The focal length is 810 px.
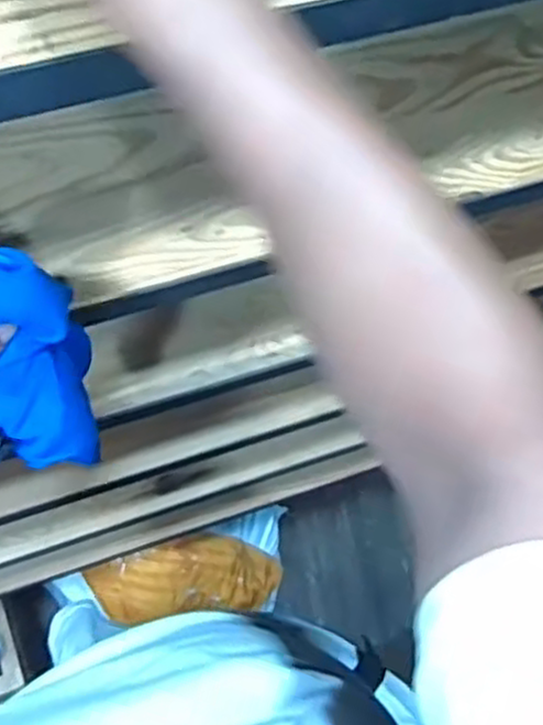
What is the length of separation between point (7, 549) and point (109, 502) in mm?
160

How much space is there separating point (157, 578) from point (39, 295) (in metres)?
1.272

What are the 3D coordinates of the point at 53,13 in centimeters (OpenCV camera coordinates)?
(-10.0, -15.8, 37.0)

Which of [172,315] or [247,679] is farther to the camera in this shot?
[172,315]

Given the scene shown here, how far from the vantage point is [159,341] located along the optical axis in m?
0.815

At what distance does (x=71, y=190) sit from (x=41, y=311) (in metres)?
0.169

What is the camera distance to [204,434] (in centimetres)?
99.4

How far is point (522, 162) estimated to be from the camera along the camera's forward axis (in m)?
0.648

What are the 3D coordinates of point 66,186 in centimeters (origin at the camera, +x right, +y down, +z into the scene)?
(-15.5, -13.2, 61.0)

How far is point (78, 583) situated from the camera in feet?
5.373

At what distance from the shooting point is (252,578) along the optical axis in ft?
5.611

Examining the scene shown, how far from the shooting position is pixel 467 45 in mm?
692

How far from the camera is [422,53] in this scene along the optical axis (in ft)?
2.231

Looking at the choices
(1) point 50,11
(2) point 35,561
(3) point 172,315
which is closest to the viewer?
(1) point 50,11

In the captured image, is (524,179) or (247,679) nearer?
(247,679)

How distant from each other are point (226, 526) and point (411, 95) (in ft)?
3.941

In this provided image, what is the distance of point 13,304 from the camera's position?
1.525ft

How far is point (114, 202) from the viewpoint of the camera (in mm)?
602

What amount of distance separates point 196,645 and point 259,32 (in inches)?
13.52

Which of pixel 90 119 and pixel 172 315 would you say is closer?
pixel 90 119

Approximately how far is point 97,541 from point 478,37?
900 mm

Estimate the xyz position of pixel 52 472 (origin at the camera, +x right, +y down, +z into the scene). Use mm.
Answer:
(-260, 130, 949)

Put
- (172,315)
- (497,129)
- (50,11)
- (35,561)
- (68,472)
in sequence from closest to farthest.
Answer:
(50,11), (497,129), (172,315), (68,472), (35,561)
